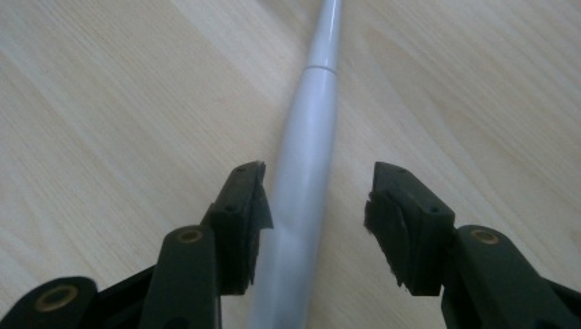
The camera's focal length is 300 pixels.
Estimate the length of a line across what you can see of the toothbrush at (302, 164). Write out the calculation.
Actual size ≈ 2.3 cm
Opposite edges: (278, 161), (328, 169)
Apparent size = √((328 − 278)² + (169 − 161)²) = 51 px
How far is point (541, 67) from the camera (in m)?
0.16
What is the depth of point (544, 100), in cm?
15.6
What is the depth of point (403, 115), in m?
0.15
